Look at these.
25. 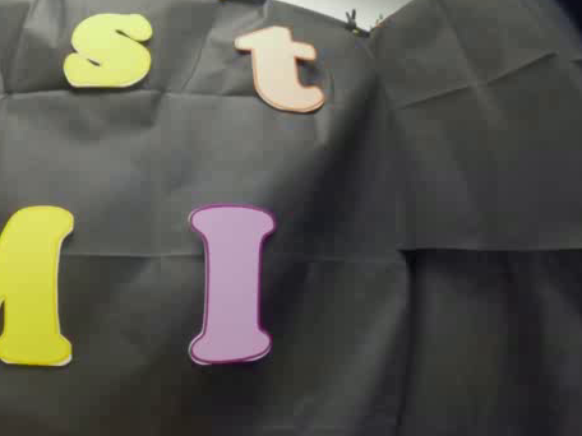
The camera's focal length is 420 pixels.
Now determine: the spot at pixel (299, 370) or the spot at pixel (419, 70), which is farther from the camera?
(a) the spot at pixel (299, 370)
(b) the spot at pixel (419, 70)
(b) the spot at pixel (419, 70)
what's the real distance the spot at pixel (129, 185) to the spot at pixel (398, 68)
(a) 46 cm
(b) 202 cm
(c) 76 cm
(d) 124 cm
(c) 76 cm
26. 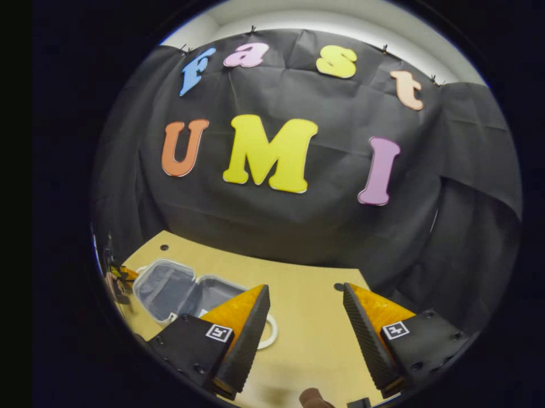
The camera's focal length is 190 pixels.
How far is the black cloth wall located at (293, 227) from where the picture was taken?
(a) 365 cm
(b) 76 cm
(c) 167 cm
(b) 76 cm
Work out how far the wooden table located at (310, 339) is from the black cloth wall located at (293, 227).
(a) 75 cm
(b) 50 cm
(b) 50 cm
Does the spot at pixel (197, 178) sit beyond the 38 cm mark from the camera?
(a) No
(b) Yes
(b) Yes
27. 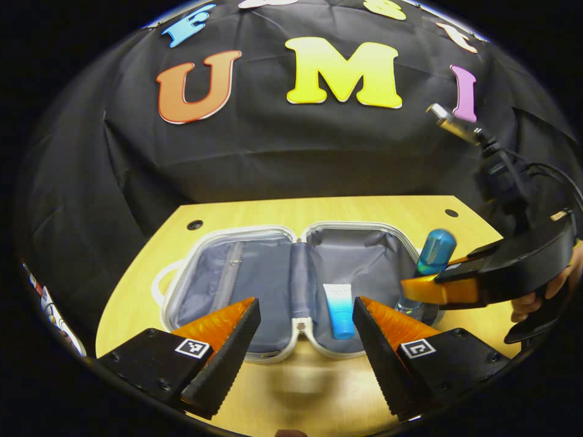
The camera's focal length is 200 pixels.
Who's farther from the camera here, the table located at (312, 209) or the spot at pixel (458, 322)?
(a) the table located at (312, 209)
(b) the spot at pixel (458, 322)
(a) the table located at (312, 209)
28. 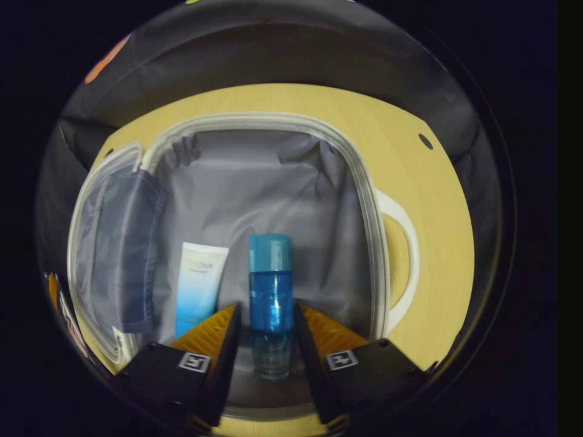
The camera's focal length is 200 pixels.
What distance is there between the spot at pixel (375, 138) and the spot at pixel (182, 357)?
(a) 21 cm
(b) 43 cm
(b) 43 cm
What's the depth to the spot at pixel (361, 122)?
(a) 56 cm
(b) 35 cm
(b) 35 cm
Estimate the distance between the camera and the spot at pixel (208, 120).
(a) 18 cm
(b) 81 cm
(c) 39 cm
(a) 18 cm
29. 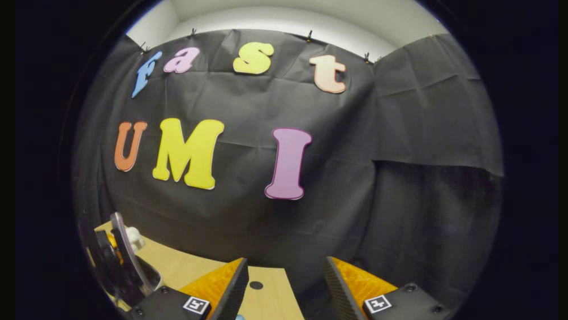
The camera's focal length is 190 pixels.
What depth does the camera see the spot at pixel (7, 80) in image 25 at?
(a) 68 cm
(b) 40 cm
(a) 68 cm
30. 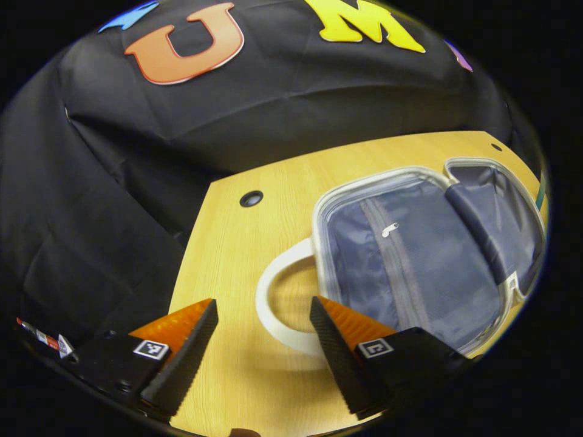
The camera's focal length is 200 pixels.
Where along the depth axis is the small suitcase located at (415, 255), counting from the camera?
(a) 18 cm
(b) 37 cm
(a) 18 cm
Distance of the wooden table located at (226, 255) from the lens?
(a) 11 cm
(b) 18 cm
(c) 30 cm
(c) 30 cm
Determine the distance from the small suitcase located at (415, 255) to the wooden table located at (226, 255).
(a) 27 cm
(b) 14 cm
(a) 27 cm
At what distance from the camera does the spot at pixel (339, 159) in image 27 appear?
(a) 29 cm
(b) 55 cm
(b) 55 cm
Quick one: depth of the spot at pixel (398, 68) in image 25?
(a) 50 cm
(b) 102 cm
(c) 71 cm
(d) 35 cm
(b) 102 cm
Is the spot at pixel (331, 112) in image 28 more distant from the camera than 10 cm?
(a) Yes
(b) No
(a) Yes
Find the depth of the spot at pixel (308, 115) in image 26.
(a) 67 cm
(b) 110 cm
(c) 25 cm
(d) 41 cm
(a) 67 cm
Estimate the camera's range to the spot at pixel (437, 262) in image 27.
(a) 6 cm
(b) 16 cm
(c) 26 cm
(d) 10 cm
(b) 16 cm
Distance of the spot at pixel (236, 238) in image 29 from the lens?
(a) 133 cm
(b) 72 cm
(b) 72 cm
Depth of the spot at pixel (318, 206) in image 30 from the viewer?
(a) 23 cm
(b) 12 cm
(a) 23 cm
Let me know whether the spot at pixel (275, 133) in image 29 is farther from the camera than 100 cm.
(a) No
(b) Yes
(a) No
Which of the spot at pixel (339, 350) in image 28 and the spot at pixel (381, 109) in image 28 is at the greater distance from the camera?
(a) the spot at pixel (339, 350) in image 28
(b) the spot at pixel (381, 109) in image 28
(b) the spot at pixel (381, 109) in image 28
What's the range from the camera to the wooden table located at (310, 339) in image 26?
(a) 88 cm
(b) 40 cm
(b) 40 cm
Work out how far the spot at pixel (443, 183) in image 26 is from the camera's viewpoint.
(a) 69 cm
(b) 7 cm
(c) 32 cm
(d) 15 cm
(a) 69 cm
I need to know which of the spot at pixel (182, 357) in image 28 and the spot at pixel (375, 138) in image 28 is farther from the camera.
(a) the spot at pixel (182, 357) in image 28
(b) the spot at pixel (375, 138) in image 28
(b) the spot at pixel (375, 138) in image 28
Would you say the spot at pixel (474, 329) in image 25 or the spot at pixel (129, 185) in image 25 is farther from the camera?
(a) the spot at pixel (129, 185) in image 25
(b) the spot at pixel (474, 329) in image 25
(b) the spot at pixel (474, 329) in image 25
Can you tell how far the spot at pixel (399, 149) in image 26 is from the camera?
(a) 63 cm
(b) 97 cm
(a) 63 cm
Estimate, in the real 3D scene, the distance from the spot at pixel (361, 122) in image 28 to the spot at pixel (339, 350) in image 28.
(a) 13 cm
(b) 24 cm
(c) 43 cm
(c) 43 cm
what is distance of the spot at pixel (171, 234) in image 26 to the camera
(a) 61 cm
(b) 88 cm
(b) 88 cm
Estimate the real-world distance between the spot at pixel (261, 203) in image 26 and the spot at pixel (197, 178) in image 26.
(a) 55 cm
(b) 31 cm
(b) 31 cm
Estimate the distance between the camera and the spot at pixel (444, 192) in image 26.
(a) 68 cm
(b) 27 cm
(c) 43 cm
(a) 68 cm
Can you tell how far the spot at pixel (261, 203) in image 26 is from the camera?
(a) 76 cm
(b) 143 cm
(a) 76 cm
